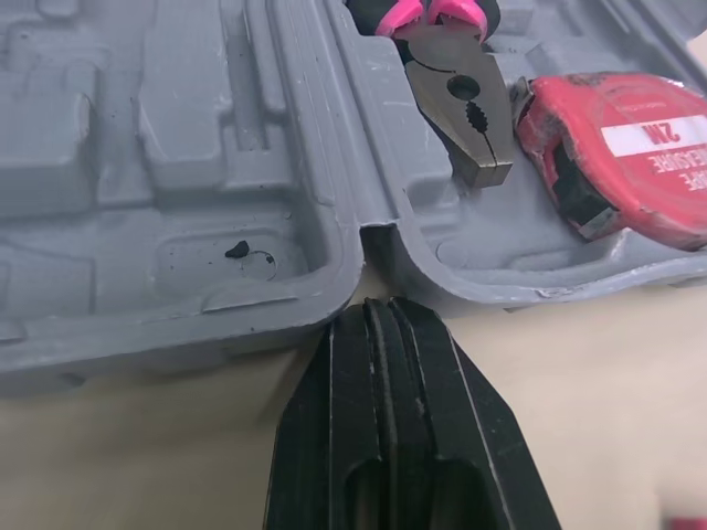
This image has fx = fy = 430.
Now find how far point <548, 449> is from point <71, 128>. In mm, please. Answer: About 125 millimeters.
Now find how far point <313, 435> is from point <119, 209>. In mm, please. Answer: About 65 millimeters.
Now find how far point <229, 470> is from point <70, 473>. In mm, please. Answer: About 28 millimeters.
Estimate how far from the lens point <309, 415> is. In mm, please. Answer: About 67 millimeters.
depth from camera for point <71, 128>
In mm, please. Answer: About 90 millimeters.
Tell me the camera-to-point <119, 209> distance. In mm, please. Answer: About 93 millimeters.
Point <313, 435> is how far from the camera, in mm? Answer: About 63 millimeters.
